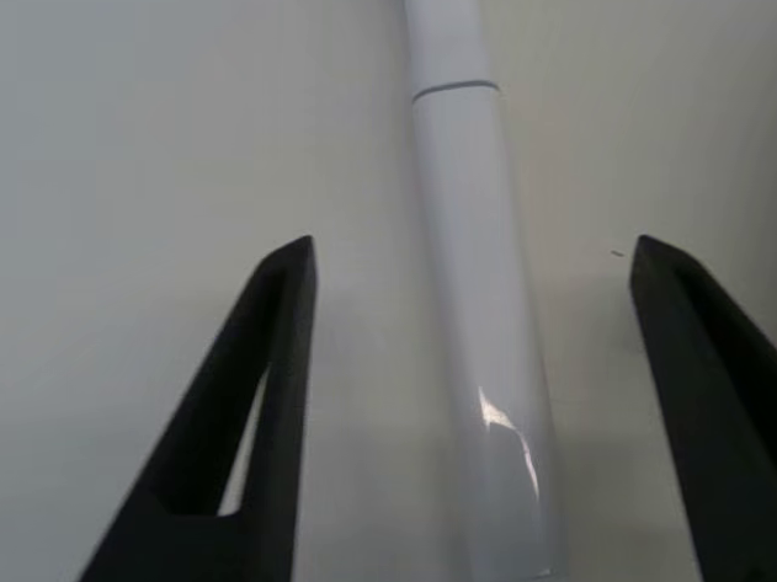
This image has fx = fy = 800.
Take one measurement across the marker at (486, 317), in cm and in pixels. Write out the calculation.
Actual size ≈ 1.5 cm
Opposite edges: (444, 323), (531, 311)
Apparent size = √((531 − 444)² + (323 − 311)²) = 88 px
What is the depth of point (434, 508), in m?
0.138
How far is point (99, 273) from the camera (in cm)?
15.5
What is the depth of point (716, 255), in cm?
14.6
